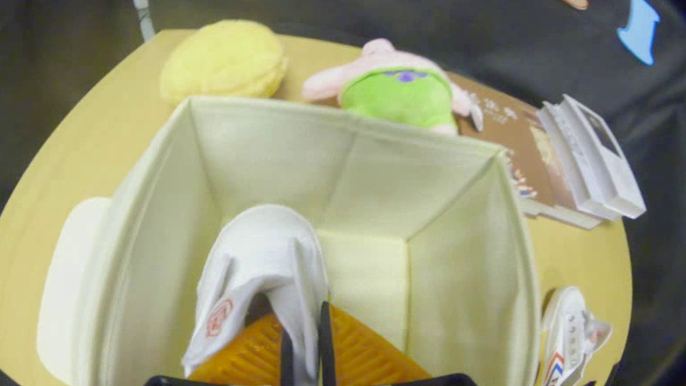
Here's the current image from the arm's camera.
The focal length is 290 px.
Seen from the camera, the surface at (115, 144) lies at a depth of 12.0 in.
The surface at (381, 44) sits 17.2 in from the camera.
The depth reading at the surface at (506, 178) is 6.1 in.
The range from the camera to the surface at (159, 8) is 20.9 in.
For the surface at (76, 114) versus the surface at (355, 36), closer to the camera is the surface at (76, 114).
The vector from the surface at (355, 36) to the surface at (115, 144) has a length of 24.5 in.
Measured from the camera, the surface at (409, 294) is 10.2 in away.
